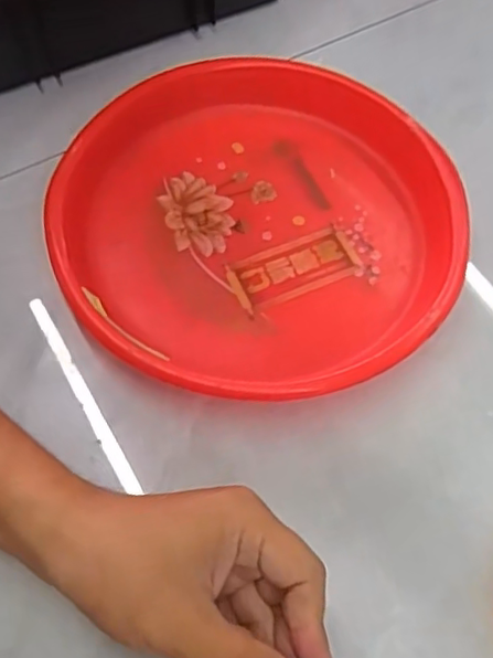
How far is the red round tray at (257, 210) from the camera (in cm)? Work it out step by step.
Edges: (43, 229), (470, 229)
Real size ≈ 27.5 cm
Apparent size = 470 − 43 = 427 px
Focal length ≈ 670 px
Depth = focal length × real size ÷ apparent size = 670 × 27.5 ÷ 427 = 43.1 cm
